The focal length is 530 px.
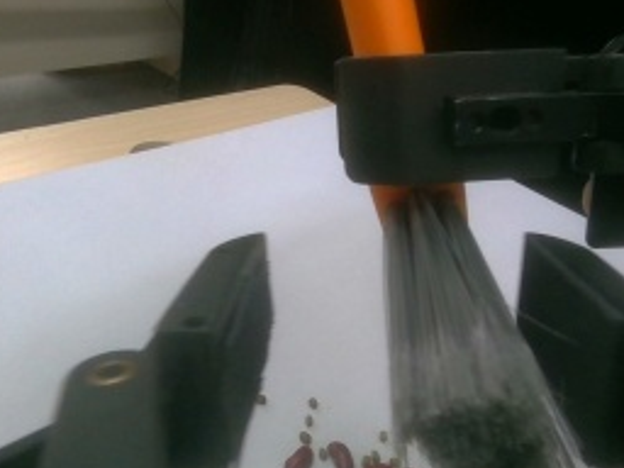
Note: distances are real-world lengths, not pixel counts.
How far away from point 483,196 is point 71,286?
1.130 ft

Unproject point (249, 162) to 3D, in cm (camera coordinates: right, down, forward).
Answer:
(-5.1, -5.9, 44.2)

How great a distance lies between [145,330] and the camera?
280 mm

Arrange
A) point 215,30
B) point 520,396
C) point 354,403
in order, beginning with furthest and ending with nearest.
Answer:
point 215,30 → point 354,403 → point 520,396

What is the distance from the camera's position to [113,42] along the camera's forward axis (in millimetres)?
1547

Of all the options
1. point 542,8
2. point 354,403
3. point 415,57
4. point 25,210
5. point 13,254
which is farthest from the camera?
point 542,8

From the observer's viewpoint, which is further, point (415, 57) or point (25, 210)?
point (25, 210)

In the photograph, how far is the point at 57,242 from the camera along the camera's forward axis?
12.63 inches

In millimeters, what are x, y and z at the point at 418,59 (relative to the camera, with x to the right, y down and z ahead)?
(18, -29, 89)

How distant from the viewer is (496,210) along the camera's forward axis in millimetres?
457

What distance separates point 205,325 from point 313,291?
25.8 cm

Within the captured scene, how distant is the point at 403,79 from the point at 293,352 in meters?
0.217

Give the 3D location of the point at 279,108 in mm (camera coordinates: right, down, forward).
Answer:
(-36, -138, 589)

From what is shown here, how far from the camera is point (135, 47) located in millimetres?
1601

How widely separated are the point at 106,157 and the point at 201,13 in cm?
117.0

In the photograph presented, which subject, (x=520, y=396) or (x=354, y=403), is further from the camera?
(x=354, y=403)

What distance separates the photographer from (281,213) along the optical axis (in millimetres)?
392

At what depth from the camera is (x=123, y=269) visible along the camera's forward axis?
314 millimetres

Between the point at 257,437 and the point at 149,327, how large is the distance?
0.084 m

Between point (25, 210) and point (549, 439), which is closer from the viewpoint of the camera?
point (549, 439)

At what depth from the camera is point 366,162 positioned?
9.6 cm

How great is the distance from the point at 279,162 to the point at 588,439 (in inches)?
15.50

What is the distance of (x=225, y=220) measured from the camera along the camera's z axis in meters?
0.371
